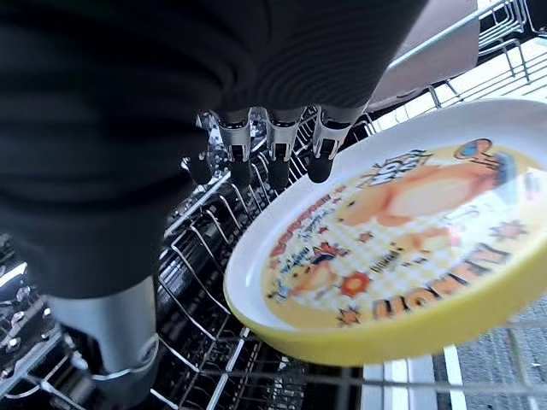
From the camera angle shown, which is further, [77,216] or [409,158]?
[409,158]

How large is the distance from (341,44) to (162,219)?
6.2 cm

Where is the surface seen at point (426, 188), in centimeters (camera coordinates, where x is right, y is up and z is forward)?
(10.1, 1.8, 16.4)

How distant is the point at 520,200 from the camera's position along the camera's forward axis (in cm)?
11.6

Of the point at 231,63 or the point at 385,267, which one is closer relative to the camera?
the point at 231,63

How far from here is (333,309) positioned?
13.2 cm

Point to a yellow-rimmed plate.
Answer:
[385,248]

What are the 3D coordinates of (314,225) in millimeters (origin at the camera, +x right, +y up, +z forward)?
(43, -7, 214)

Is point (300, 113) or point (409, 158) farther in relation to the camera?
point (409, 158)

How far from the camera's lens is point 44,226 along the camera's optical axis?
5.3 centimetres

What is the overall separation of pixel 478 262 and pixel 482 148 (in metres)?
0.094

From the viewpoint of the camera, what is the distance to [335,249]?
0.174 meters

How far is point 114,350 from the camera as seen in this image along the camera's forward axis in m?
0.085

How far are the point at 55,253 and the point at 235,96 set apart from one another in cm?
6.2

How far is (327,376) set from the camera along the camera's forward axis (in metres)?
0.171

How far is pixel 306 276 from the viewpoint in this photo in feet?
0.555

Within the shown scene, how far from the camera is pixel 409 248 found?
0.135m

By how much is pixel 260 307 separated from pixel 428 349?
9.3 centimetres
